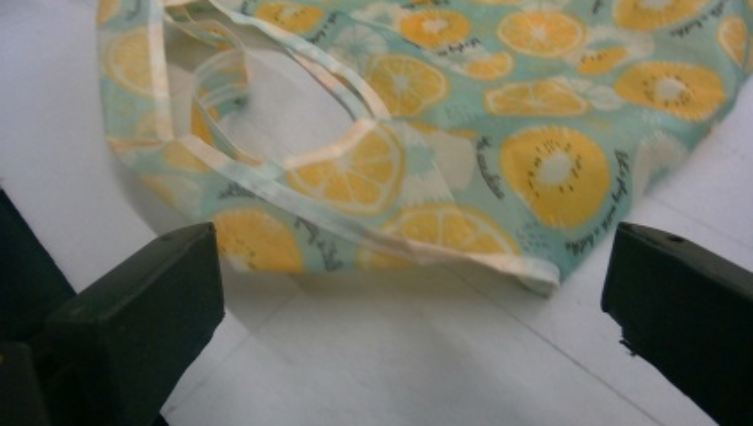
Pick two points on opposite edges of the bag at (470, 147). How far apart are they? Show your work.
Actual size ≈ 26.5 cm
Edges: (112, 147), (693, 147)
Apparent size = 693 - 112 = 581 px
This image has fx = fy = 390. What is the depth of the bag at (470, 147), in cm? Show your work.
Depth = focal length * actual size / apparent size = 390 * 26.5 / 581 = 17.8 cm
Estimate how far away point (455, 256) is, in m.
0.129
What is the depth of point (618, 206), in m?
0.160
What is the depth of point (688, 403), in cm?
13.3
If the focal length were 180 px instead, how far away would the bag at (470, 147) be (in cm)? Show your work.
Depth = focal length * actual size / apparent size = 180 * 26.5 / 581 = 8.2 cm
